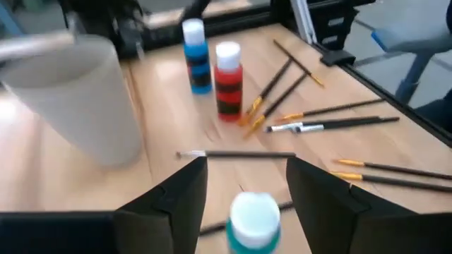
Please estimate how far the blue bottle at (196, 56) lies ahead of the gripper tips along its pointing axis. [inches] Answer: That'd be 8.7in.
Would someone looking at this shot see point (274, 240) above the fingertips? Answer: No.
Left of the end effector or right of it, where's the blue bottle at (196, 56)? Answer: From what I can see, left.
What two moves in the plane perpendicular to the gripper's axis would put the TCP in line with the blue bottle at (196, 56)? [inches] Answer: It's 2.1in left and 1.7in up.
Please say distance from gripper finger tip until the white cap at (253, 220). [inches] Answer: I'd put it at 1.2in.
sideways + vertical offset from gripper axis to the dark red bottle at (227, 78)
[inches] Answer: Move the gripper 0.4in left and 0.8in up.
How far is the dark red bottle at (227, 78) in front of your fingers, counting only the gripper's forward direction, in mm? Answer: 165mm forward.
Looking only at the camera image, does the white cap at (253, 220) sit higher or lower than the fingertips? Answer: The white cap at (253, 220) is lower in the camera image.
